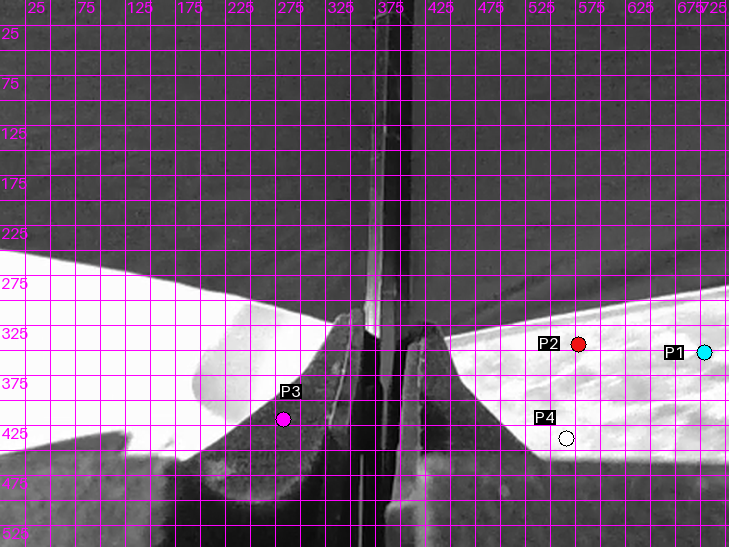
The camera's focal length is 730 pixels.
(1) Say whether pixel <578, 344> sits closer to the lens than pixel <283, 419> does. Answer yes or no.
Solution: no
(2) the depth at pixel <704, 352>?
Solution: The distance from the camera to pixel <704, 352> is 44.9 centimetres.
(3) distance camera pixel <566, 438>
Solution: Seen from the camera, pixel <566, 438> lies at a depth of 47.8 centimetres.
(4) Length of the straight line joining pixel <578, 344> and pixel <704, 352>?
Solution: The segment joining pixel <578, 344> and pixel <704, 352> has a length of 8.8 centimetres.
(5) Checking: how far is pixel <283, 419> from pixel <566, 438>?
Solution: As the crow flies, pixel <283, 419> to pixel <566, 438> is 42.1 centimetres.
